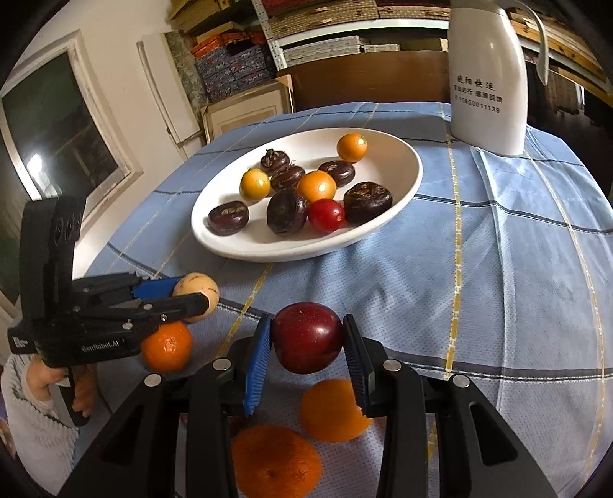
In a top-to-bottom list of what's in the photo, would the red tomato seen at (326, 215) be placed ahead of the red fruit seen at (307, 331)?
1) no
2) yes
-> 2
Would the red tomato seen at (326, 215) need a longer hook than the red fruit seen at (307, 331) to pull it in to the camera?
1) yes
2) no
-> 1
